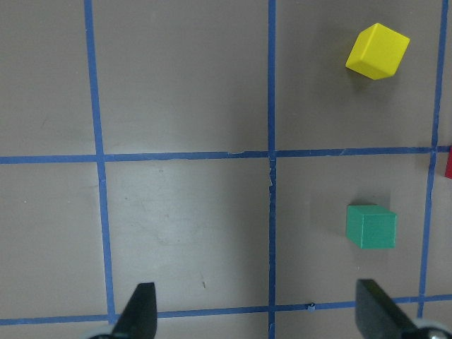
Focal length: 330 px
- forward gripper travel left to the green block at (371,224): 279 mm.
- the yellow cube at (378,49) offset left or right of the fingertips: 177 mm right.
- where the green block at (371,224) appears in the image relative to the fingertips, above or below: Above.
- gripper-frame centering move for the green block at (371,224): 181 mm right and 45 mm down.
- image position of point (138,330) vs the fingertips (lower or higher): Lower.
